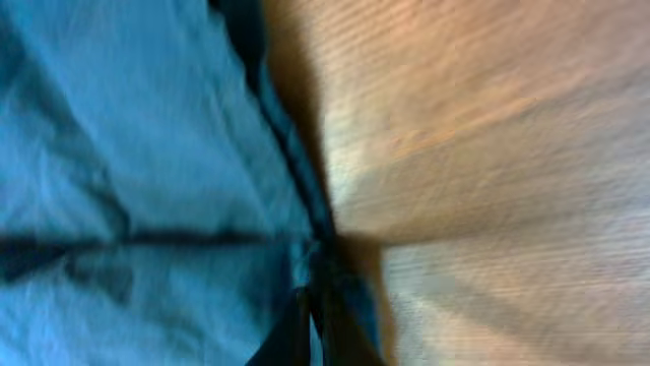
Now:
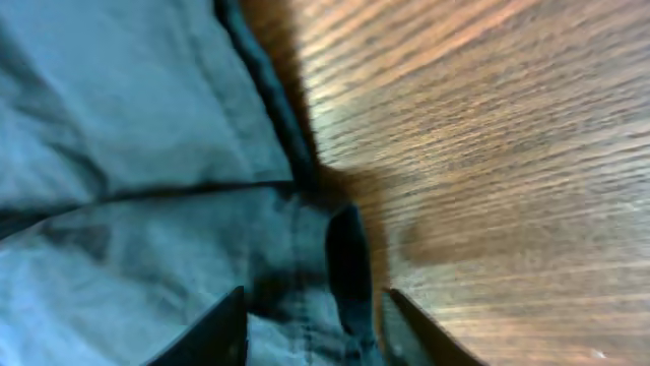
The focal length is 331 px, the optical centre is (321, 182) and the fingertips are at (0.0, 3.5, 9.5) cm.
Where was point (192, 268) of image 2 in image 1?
[211, 315]
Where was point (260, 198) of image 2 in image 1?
[278, 254]
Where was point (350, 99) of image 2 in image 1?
[367, 171]
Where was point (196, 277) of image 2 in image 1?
[215, 323]
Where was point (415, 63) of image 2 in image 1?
[431, 140]
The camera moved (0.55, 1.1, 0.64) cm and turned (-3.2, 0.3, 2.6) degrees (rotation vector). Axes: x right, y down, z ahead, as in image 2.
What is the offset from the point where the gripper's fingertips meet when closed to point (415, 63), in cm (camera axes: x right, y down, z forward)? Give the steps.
Same point in image 1: (431, 140)
Lens distortion: small
Without the rotation = (431, 140) rotated by (3.2, -0.3, -2.6) degrees = (428, 116)
Disparity in y = 116 - 63 = 53 px
Pixels from centre = 116 - 182 = -66 px
Depth = (focal length * move down - pixels from centre * move ahead) / disparity = (331 * 1.1 - (-66) * 0.64) / 53 = (364.1 - (-42.24)) / 53 = 406.34 / 53 = 7.7 cm
Right of the camera = (x - centre x) * depth / focal length = (415 - 321) * 7.7 / 331 = 2.2 cm
Down from the camera = (y - centre y) * depth / focal length = (63 - 182) * 7.7 / 331 = -2.8 cm
Offset = (right, down, depth) - fingertips = (2.2, -2.8, 7.7) - (0.0, 3.5, 9.5) = (2.2, -6.3, -1.8) cm
Between the fingers? no
